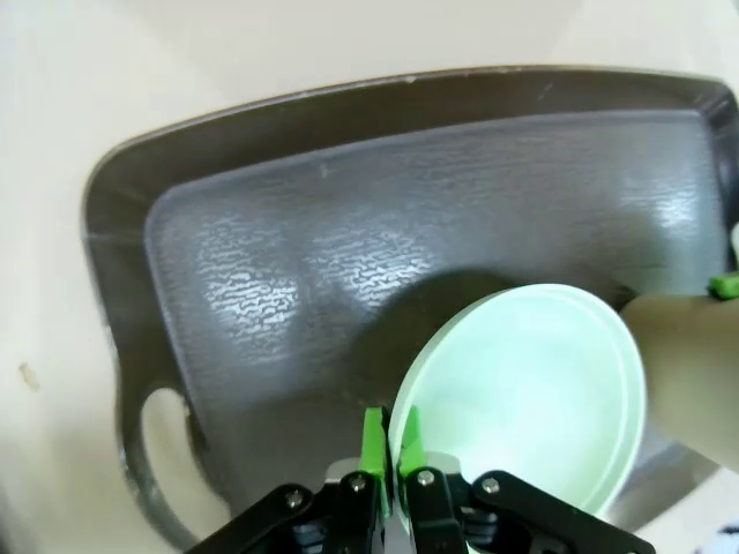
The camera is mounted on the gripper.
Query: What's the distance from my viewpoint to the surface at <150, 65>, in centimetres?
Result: 14.5 centimetres
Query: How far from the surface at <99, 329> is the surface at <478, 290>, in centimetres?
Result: 17.5 centimetres
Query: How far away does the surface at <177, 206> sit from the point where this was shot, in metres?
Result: 0.156 metres
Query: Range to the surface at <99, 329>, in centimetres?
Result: 15.4 centimetres
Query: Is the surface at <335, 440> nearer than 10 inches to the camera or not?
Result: yes
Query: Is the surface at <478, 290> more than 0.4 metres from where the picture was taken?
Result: no
